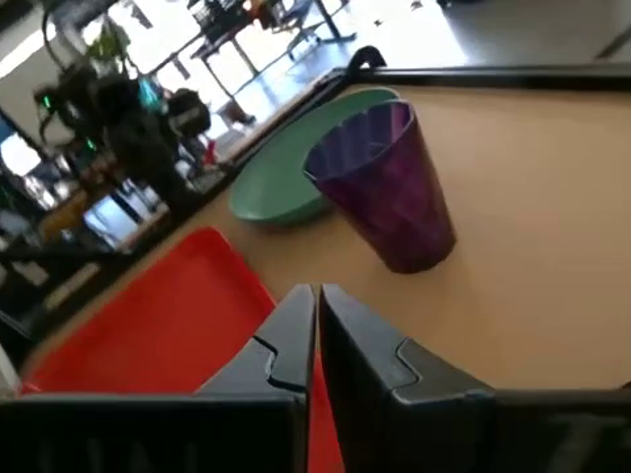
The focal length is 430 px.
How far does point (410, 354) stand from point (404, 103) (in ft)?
0.912

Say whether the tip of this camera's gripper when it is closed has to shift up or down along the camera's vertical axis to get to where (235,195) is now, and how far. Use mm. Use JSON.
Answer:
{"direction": "up", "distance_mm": 77}

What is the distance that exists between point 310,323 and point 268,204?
0.488 m

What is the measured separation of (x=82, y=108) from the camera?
0.497 metres

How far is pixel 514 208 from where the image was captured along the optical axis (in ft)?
1.208

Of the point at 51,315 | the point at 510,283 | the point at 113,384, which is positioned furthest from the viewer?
the point at 51,315

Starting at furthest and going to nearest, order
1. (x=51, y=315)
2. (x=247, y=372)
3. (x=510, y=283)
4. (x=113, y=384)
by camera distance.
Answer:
(x=51, y=315), (x=113, y=384), (x=510, y=283), (x=247, y=372)

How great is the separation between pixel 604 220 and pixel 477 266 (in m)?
0.091

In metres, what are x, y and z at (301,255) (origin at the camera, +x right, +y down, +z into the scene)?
(-0.016, 0.021, 0.466)

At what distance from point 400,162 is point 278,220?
9.22 inches

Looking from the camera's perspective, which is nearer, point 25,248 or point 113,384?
point 113,384

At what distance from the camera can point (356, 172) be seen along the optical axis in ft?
0.973

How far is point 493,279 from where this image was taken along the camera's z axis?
1.096 feet

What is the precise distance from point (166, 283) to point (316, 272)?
0.784 ft

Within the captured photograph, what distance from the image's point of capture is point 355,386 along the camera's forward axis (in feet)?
0.243

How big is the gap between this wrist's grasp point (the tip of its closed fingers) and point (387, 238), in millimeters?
240

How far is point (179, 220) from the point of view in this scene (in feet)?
2.366

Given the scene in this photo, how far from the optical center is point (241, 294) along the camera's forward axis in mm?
463

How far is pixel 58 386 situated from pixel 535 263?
552 millimetres

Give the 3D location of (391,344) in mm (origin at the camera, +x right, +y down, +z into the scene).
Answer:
(13, 19, 74)

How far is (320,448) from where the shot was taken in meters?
0.285

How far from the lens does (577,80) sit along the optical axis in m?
0.419

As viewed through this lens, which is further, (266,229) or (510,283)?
(266,229)

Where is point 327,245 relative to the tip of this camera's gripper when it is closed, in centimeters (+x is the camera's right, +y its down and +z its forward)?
(1.0, -1.0, 34.7)

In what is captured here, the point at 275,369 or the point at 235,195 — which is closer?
the point at 275,369

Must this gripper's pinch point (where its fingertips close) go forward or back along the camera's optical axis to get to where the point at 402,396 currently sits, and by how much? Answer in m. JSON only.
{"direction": "back", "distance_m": 0.051}

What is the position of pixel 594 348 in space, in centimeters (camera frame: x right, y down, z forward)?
(16.8, 6.8, 26.9)
